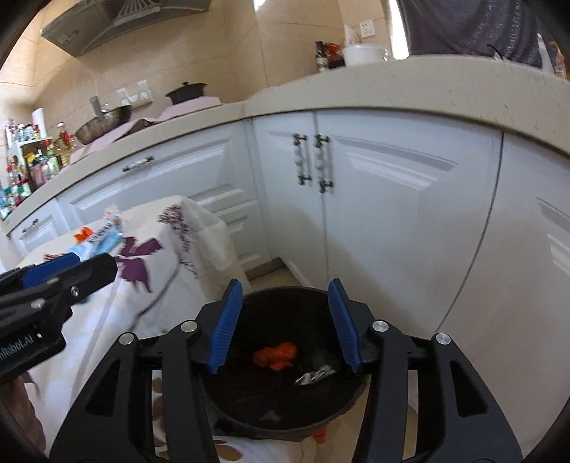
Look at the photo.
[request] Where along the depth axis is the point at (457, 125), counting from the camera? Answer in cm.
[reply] 15.8cm
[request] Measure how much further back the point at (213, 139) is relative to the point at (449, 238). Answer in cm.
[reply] 45.2cm
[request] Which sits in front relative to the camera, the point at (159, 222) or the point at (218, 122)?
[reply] The point at (159, 222)
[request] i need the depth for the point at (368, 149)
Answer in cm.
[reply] 30.5cm
